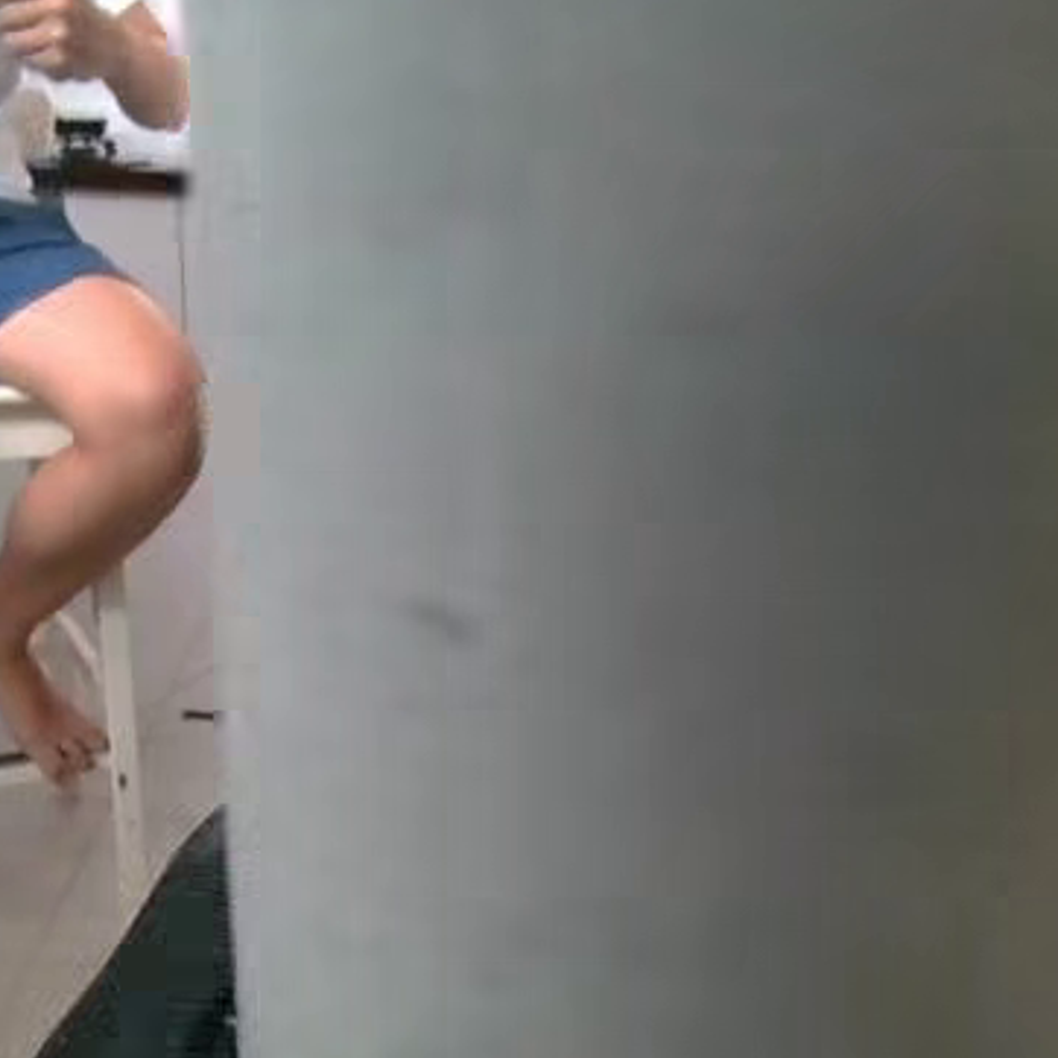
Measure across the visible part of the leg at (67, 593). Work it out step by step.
Actual size ≈ 50.0 cm
Endpoints: (47, 774), (103, 277)
Size in the image = √((103 - 47)² + (774 - 277)²) = 500 px
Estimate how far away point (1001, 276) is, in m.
0.05
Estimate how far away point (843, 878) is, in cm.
5.4
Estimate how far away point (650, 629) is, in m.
0.05
